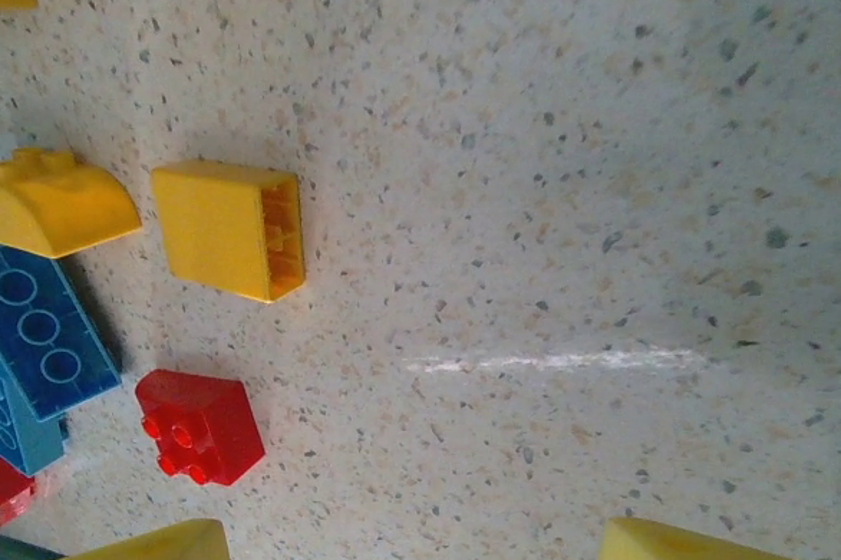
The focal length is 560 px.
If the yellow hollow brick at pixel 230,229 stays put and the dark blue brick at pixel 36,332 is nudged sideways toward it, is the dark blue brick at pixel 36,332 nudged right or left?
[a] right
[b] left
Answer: a
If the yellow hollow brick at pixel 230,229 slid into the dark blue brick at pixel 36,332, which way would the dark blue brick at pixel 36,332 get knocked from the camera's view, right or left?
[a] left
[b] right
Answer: a
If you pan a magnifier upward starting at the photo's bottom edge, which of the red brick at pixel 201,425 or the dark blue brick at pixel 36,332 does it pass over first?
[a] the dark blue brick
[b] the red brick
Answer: b
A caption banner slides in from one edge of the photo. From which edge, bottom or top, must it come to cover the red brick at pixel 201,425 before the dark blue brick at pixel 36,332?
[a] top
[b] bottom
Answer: b
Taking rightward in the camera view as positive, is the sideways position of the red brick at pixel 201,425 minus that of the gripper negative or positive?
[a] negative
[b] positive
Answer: a
